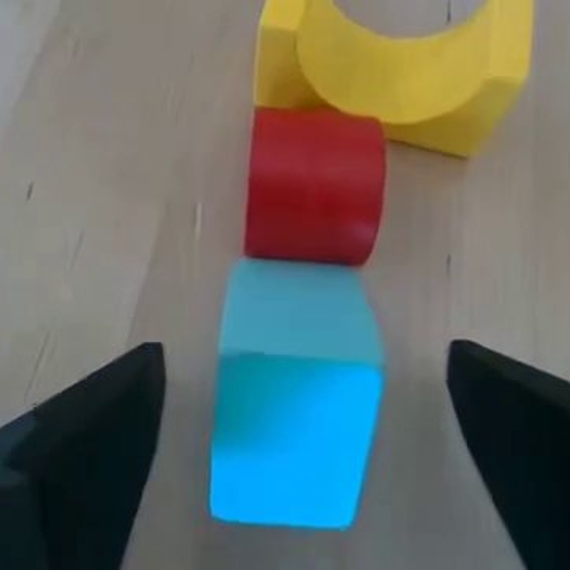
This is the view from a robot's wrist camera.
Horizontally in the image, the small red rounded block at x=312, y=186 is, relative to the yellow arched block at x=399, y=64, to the left.
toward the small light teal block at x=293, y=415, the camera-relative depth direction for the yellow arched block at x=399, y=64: closer
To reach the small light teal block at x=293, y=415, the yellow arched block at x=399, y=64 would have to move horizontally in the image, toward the left.
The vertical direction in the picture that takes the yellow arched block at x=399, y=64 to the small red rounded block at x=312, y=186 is down.
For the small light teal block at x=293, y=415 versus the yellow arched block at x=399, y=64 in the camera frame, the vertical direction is down.
